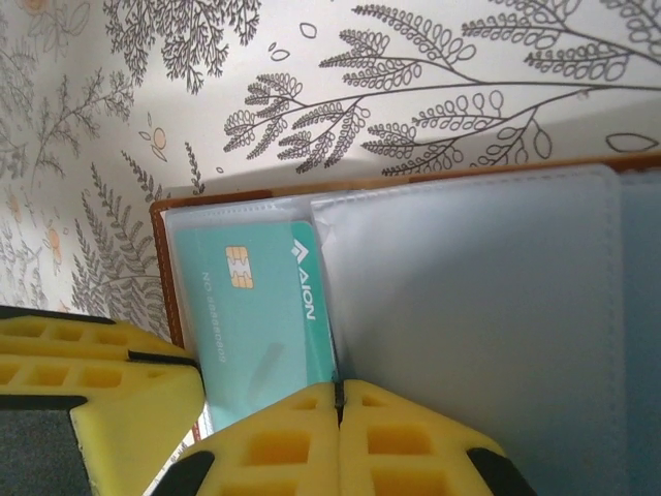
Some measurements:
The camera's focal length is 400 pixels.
- the surface at (563, 223) → the surface at (356, 86) length: 2.0 inches
- the surface at (563, 223) camera range: 2.5 inches
- 3D distance between the surface at (497, 66) and the surface at (592, 51): 0.6 inches
- true distance the surface at (590, 155) to the surface at (268, 452): 3.0 inches
- the surface at (147, 173) vs the surface at (268, 452) nearer camera: the surface at (268, 452)
- depth reading for the surface at (590, 155): 2.6 inches
- depth separation the surface at (592, 51) to the surface at (356, 86): 1.0 inches
- sensor-to-surface at (497, 66) distance: 2.8 inches
